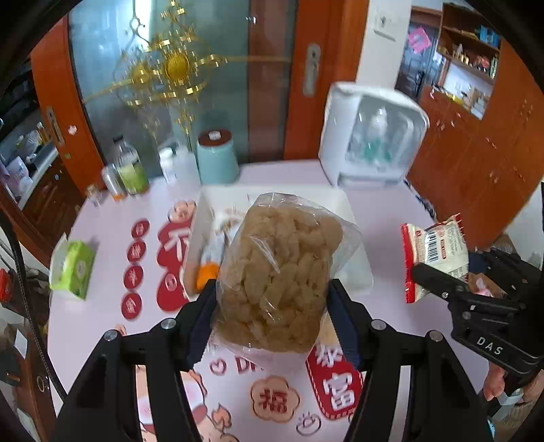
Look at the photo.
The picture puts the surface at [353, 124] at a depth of 40.2 cm.
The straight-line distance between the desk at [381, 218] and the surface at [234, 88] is 54.2 cm.
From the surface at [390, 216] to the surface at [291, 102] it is 43.3 cm.
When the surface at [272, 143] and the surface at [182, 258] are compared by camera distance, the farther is the surface at [272, 143].
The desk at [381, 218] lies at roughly 52.6 cm from the camera.
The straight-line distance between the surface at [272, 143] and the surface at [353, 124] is 30.0 cm.
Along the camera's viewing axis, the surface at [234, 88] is 47.0 cm out.
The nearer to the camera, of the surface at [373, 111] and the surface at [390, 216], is the surface at [373, 111].
